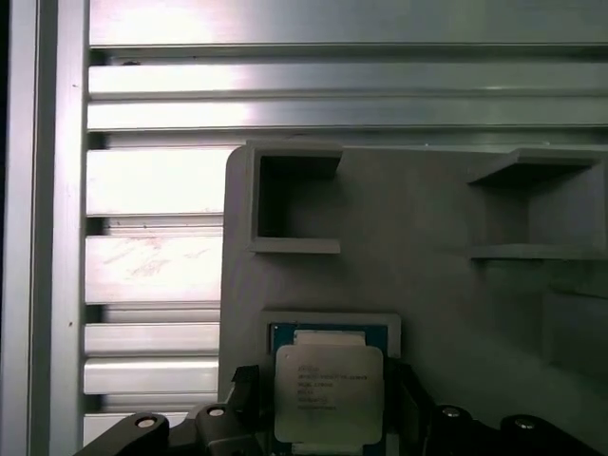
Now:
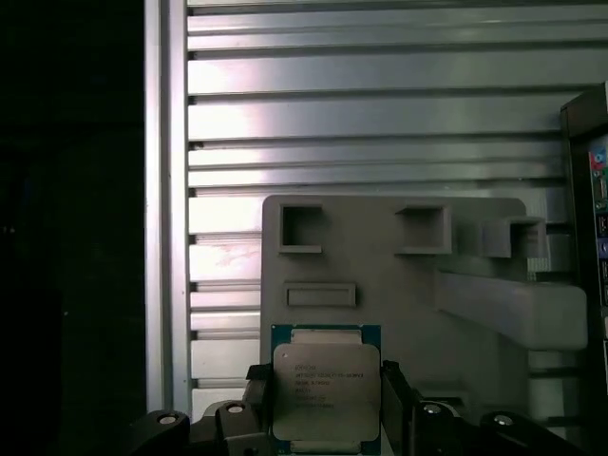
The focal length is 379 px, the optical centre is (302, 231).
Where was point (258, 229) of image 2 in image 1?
[217, 209]
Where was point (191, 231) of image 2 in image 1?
[91, 211]
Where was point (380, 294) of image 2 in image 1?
[442, 332]
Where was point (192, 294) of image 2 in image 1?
[88, 328]
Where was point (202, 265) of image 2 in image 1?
[109, 273]
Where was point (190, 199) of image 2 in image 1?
[90, 154]
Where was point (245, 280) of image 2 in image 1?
[186, 303]
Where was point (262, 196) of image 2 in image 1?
[226, 149]
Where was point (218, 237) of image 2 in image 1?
[141, 222]
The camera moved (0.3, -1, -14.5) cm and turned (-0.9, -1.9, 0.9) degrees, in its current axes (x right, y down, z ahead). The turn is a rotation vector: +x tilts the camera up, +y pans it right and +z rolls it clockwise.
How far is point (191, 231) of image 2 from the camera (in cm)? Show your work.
Same point in image 1: (91, 211)
Lens distortion: small
Without the rotation = (91, 211) rotated by (0.9, 1.9, -0.9) degrees = (107, 209)
Parallax in x = 107 - 191 = -84 px
Pixels from centre = 107 - 302 = -195 px
Depth = (focal length * move right - pixels from centre * move ahead) / parallax = (379 * 0.3 - (-195) * (-14.5)) / (-84) = (113.7 - 2827.5) / (-84) = -2713.8 / (-84) = 32.3 cm
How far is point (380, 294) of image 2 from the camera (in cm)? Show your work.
Same point in image 1: (442, 332)
Lens distortion: small
Without the rotation = (442, 332) rotated by (0.9, 1.9, -0.9) degrees = (457, 325)
Parallax in x = 457 - 380 = 77 px
Pixels from centre = 457 - 302 = 155 px
Depth = (focal length * move right - pixels from centre * move ahead) / parallax = (379 * 0.3 - 155 * (-14.5)) / 77 = (113.7 - (-2247.5)) / 77 = 2361.2 / 77 = 30.7 cm
